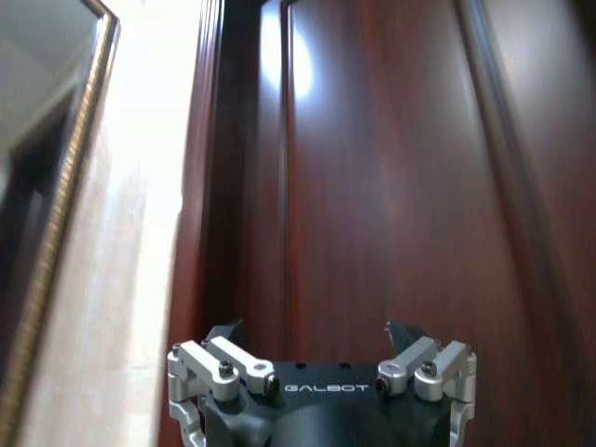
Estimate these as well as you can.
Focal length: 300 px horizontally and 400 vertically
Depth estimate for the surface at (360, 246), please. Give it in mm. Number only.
529
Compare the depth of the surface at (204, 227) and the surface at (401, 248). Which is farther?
surface at (204, 227)
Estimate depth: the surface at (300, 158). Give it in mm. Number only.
671
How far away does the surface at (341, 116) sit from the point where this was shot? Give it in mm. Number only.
629
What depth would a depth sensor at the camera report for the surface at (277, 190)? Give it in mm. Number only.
687
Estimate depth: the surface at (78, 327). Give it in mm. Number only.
658
